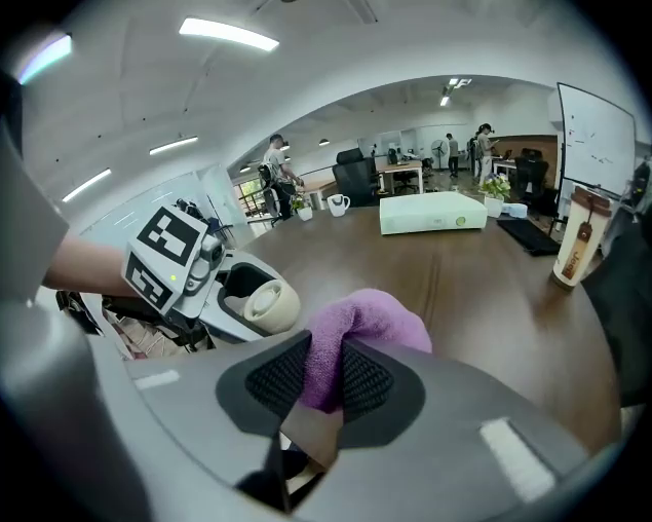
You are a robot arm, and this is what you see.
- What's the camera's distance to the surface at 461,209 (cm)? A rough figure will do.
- 34 centimetres
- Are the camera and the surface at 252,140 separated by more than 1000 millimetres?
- yes
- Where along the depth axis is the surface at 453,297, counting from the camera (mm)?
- 222 millimetres
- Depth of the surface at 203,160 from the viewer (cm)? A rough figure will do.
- 356 centimetres
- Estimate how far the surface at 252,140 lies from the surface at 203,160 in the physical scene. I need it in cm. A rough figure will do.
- 195 centimetres
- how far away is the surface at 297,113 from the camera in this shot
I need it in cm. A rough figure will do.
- 237 centimetres
